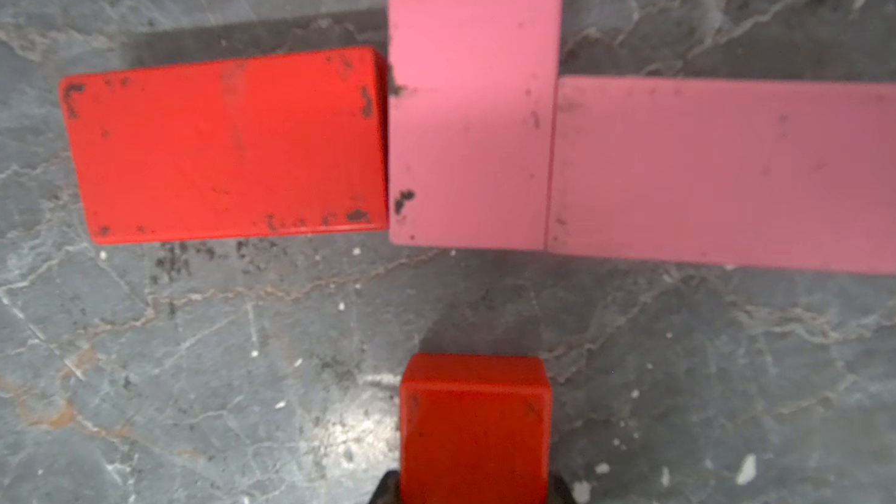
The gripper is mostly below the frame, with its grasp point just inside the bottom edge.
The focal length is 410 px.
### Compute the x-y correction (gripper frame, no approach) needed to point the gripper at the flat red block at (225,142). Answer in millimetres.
left by 47 millimetres and up by 71 millimetres

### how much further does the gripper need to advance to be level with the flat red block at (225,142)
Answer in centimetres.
1.4 centimetres

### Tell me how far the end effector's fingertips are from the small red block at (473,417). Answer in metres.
0.026 metres

